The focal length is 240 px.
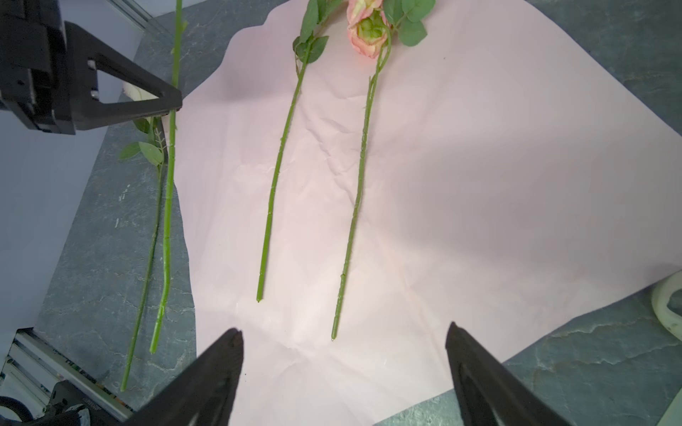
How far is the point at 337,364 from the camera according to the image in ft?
0.818

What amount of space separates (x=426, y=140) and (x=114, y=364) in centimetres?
54.7

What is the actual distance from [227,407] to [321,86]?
1.127ft

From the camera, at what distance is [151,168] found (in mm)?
454

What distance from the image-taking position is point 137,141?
0.490 meters

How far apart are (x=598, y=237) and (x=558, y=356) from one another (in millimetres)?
98

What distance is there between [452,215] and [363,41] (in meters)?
0.226

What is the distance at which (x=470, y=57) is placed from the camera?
0.273m

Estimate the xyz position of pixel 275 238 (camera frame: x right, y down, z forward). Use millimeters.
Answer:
(-89, 40, 313)

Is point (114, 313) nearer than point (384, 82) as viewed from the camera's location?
No

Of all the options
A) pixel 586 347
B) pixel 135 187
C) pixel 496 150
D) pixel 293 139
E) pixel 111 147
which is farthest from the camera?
pixel 111 147

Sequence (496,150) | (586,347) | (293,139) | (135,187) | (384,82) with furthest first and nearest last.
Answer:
1. (135,187)
2. (293,139)
3. (384,82)
4. (496,150)
5. (586,347)

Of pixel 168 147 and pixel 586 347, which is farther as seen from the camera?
pixel 168 147

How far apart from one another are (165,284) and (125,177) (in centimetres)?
26.5

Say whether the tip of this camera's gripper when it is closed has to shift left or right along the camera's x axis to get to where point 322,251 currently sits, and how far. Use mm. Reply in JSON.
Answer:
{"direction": "left", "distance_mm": 25}

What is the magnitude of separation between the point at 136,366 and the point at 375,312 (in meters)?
0.374

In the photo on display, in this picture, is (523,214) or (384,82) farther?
(384,82)

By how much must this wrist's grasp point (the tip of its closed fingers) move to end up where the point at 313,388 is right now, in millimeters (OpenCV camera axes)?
(-32, 130, 158)

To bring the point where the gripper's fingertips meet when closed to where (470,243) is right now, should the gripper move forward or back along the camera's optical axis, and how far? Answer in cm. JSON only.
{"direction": "forward", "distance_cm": 13.7}

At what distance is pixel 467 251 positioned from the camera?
0.754 ft

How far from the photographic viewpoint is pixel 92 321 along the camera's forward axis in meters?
0.413

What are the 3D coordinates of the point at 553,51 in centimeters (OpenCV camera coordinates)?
(21.3, -14.7, 24.3)

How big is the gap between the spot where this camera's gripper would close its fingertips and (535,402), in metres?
0.060

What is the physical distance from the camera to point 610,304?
7.36 inches

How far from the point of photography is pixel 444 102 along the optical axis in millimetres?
272

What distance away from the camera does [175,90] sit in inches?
9.02

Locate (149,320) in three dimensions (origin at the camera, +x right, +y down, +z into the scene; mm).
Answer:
(-297, 164, 365)
